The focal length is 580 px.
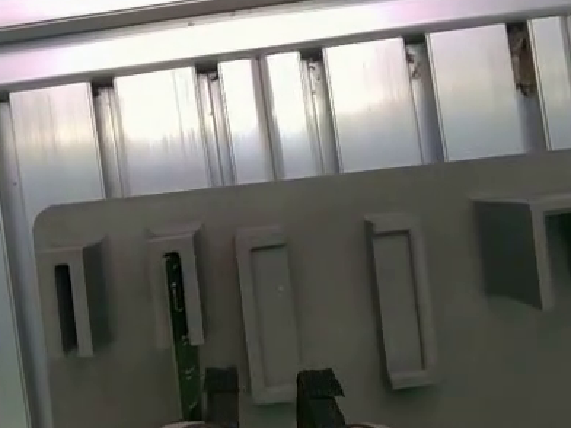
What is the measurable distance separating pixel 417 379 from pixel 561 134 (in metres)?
0.107

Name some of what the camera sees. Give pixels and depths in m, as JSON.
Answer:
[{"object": "tray", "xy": [452, 396], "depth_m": 0.217}, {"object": "ram", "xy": [181, 341], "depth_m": 0.187}]

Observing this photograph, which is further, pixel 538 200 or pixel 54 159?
pixel 54 159

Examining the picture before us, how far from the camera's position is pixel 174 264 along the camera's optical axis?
18.5cm

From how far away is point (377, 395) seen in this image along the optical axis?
214 mm

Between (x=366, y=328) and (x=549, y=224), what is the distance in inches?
3.03

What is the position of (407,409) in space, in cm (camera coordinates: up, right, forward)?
(-7.0, 4.3, 21.5)

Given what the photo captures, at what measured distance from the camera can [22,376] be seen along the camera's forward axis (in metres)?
0.210

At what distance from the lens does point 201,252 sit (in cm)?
20.3

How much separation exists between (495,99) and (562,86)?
2.7cm

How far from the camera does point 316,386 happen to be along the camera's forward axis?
0.467 feet

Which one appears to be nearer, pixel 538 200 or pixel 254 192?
pixel 538 200

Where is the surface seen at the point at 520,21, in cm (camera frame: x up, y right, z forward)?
(7.4, 8.9, 22.3)

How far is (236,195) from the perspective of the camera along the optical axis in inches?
8.12

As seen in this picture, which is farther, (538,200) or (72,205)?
(72,205)

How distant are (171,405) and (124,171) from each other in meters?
0.087

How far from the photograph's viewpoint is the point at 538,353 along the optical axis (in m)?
0.220

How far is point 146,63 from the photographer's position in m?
0.209
